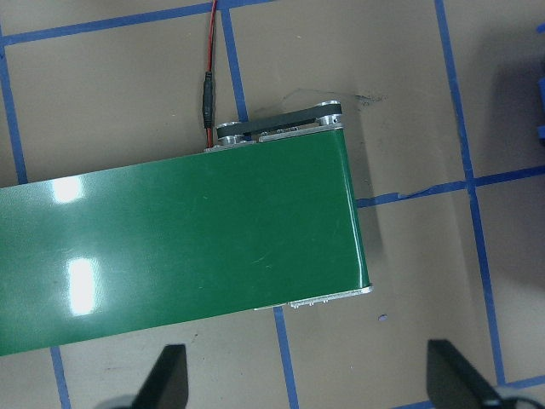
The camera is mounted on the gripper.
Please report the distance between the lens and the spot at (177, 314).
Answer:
Maybe 0.36 m.
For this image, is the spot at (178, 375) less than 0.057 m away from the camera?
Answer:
No.
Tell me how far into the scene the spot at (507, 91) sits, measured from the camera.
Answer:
About 0.44 m from the camera.
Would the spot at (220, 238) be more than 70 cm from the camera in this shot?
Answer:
No.
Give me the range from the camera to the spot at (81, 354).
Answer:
Estimated at 0.42 m.
